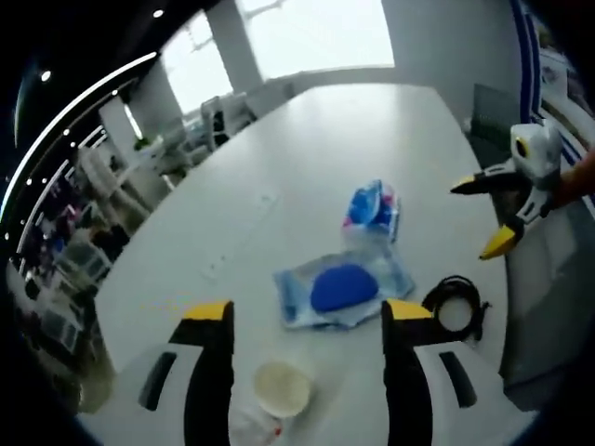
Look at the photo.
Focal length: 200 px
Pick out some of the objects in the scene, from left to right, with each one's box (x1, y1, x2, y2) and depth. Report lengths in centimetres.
- blue wet wipes pack: [273, 246, 414, 329], 31.9 cm
- coiled black cable: [422, 275, 491, 341], 24.2 cm

